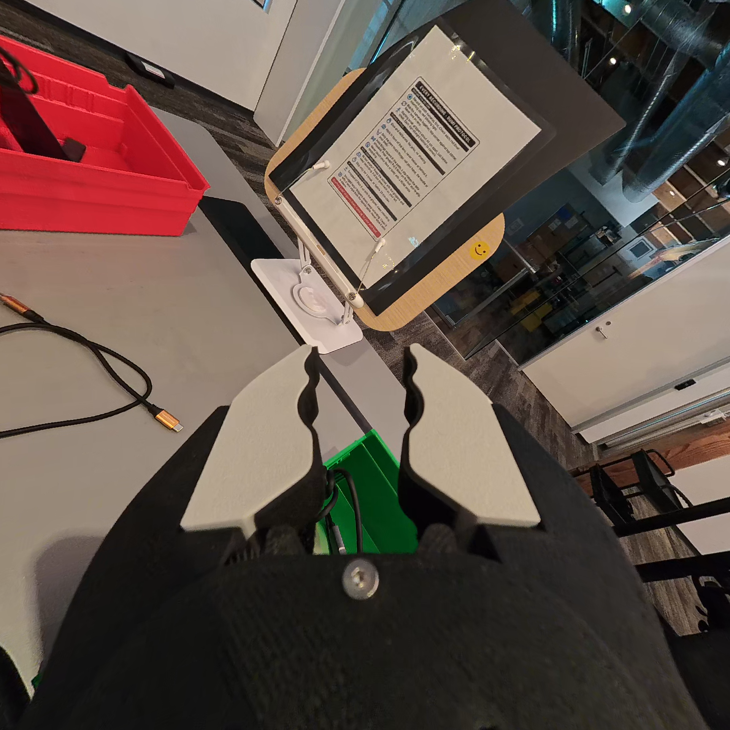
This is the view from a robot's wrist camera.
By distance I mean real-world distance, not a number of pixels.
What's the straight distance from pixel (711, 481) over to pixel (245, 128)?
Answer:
~6.07 metres
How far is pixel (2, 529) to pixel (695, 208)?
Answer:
~5.76 metres
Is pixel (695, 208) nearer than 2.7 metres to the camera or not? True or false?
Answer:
false
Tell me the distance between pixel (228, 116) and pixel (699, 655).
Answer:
~4.08 metres
